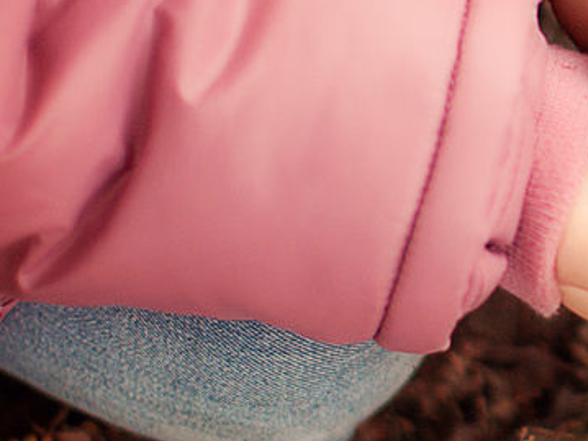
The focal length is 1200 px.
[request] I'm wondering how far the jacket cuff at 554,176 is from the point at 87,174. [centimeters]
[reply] 8.7 centimeters
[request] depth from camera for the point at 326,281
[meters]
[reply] 0.216 meters
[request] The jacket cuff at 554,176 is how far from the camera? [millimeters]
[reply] 231 millimeters
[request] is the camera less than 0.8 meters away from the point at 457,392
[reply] yes
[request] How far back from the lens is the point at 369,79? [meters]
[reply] 0.214 meters
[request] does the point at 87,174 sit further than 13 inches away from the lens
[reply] no
